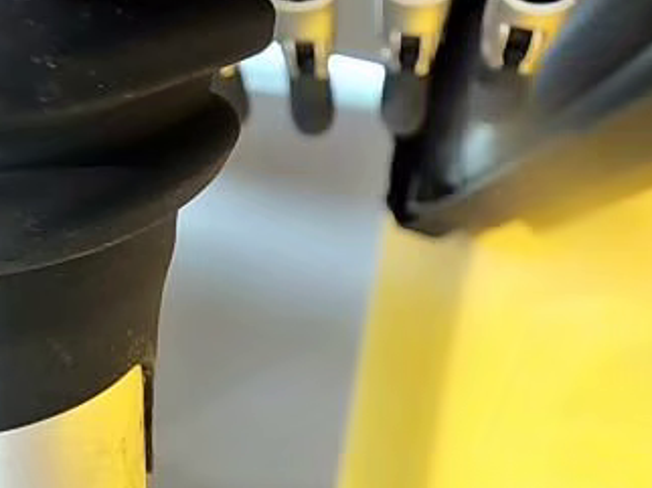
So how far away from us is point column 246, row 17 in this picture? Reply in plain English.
Point column 246, row 17 lies at roughly 6.5 centimetres from the camera.
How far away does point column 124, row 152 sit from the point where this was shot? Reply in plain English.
In camera coordinates, point column 124, row 152 has a depth of 6.1 centimetres.
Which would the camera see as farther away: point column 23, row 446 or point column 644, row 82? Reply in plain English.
Of point column 23, row 446 and point column 644, row 82, the one with the larger depth is point column 644, row 82.
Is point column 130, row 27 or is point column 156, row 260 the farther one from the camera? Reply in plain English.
Of point column 130, row 27 and point column 156, row 260, the one with the larger depth is point column 156, row 260.
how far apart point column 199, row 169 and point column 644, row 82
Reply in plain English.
As the crow flies, point column 199, row 169 to point column 644, row 82 is 11.3 centimetres.
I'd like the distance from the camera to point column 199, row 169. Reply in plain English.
From the lens, point column 199, row 169 is about 6.8 centimetres away.
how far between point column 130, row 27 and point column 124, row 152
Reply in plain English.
In the real scene, point column 130, row 27 and point column 124, row 152 are separated by 1.4 centimetres, point to point.
